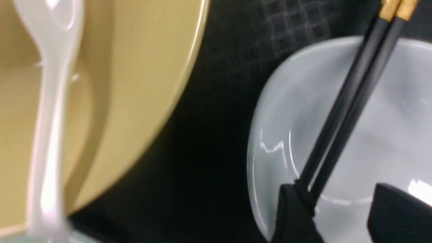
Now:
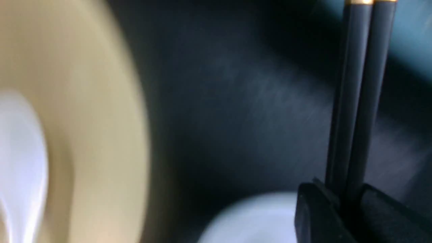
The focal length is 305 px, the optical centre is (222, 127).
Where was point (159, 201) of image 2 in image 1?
[206, 76]
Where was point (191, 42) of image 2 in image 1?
out of view
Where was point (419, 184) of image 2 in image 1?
out of view
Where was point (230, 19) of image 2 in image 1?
out of view
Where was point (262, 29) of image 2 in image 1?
out of view
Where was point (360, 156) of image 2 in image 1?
on the gripper
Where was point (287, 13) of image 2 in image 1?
out of view
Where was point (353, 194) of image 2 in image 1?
on the gripper
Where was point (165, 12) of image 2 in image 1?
out of view
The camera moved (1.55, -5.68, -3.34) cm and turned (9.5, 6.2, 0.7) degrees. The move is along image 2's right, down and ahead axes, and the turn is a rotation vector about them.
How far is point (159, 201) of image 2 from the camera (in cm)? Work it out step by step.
Same point in image 1: (206, 76)
Lens distortion: small
Corrected for the turn = (206, 76) rotated by (-9.5, -6.2, -0.7) degrees = (173, 127)
Parallax in y = 127 - 201 = -74 px
Pixels from centre = 127 - 127 = 0 px
Depth = (focal length * move down - pixels from centre * move ahead) / parallax = (305 * (-5.68) - 0 * (-3.34)) / (-74) = (-1732.4 - 0) / (-74) = -1732.4 / (-74) = 23.4 cm
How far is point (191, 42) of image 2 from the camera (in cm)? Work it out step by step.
Same point in image 1: out of view, so can't triangulate
Depth by eye ≈ 22.6 cm
